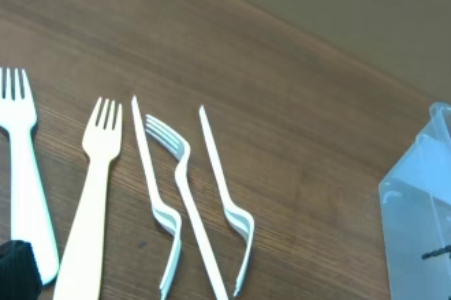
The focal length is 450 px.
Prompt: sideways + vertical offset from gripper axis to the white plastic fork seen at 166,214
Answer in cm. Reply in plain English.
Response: In gripper coordinates, pointing the fingers straight at the white plastic fork seen at 166,214 calls for a shift of 5.5 cm left and 11.7 cm down.

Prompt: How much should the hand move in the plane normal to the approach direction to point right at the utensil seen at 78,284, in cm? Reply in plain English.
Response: The alignment correction needed for the utensil seen at 78,284 in the gripper's frame is 9.1 cm left and 11.6 cm down.

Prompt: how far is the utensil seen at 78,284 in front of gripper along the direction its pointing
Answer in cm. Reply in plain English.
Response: The approach depth from the fingertips to the utensil seen at 78,284 is about 9.7 cm.

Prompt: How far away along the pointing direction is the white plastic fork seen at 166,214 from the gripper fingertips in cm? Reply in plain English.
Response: The fingertips would come level with the white plastic fork seen at 166,214 after a forward move of 15.6 cm.

